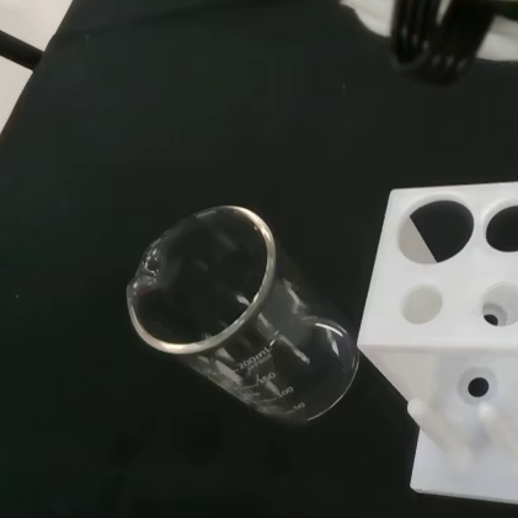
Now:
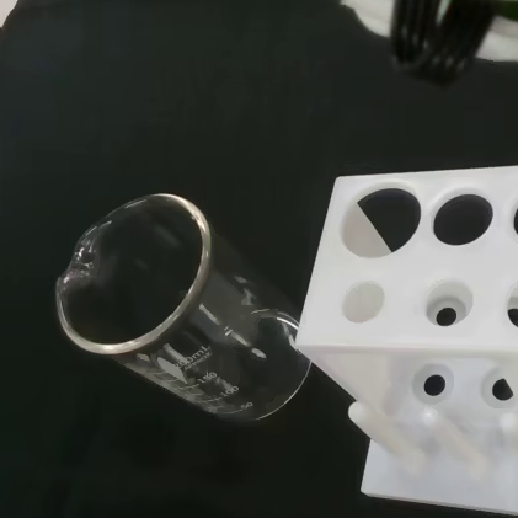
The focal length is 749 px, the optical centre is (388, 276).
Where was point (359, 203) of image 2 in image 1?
[412, 215]
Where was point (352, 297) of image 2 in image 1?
[411, 300]
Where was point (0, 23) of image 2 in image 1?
[42, 48]
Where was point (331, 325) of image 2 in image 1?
[392, 326]
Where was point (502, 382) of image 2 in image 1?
out of view
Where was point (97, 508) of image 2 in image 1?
[153, 506]
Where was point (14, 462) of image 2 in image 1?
[69, 462]
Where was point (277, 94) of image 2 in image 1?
[317, 113]
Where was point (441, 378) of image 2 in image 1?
[484, 380]
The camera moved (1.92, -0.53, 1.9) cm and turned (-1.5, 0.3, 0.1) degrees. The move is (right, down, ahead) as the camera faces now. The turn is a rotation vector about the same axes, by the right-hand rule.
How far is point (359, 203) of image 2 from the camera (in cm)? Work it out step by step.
Match in image 1: (412, 215)
Lens distortion: small
Without the rotation = (412, 215) rotated by (1.5, -0.3, -0.1) degrees = (408, 195)
Disparity in x = 408 - 359 = 49 px
Pixels from centre = 408 - 388 = 20 px
Depth = (focal length * move right - pixels from centre * move ahead) / disparity = (749 * 1.92 - 20 * 1.9) / 49 = (1438.08 - 38) / 49 = 1400.08 / 49 = 28.6 cm
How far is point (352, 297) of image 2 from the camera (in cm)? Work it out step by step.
Match in image 1: (411, 300)
Lens distortion: small
Without the rotation = (411, 300) rotated by (1.5, -0.3, -0.1) degrees = (407, 280)
Disparity in x = 407 - 352 = 55 px
Pixels from centre = 407 - 388 = 19 px
Depth = (focal length * move right - pixels from centre * move ahead) / disparity = (749 * 1.92 - 19 * 1.9) / 55 = (1438.08 - 36.1) / 55 = 1401.98 / 55 = 25.5 cm
